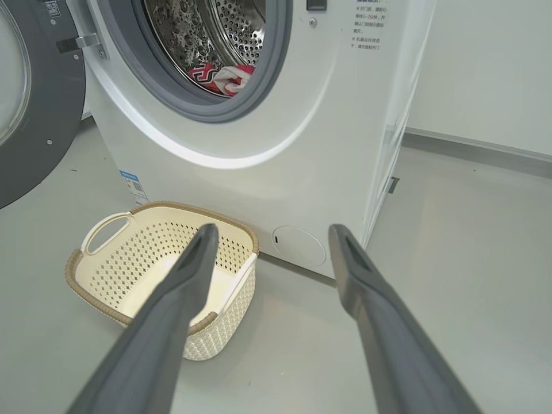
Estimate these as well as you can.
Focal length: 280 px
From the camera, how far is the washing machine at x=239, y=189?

50.2 centimeters

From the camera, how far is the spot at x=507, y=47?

68.0 centimeters

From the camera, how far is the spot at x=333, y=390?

40.6 centimeters

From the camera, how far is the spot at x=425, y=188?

80.7 centimeters

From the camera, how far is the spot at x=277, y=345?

46.3 centimeters

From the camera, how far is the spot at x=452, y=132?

84.3 centimeters

